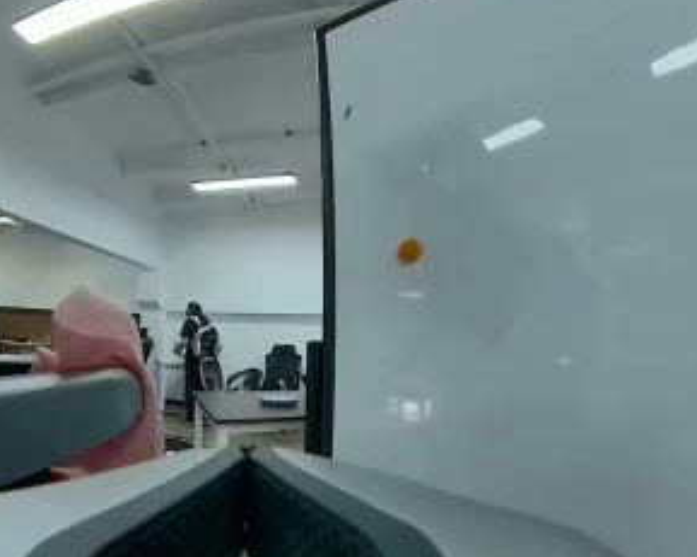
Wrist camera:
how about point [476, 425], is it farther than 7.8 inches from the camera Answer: Yes
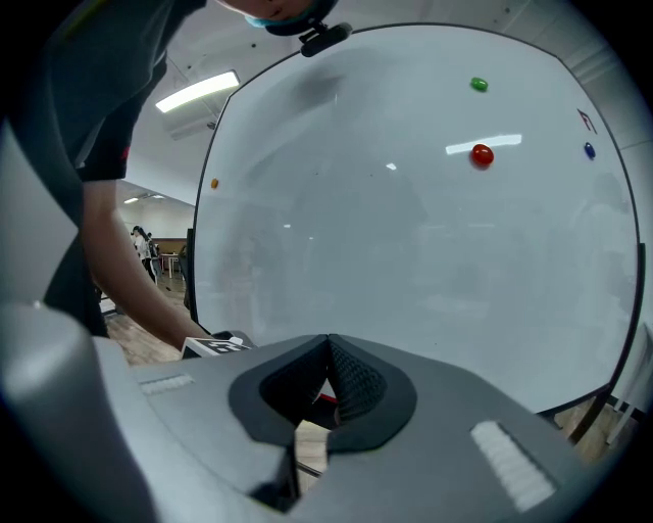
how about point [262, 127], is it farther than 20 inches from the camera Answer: No
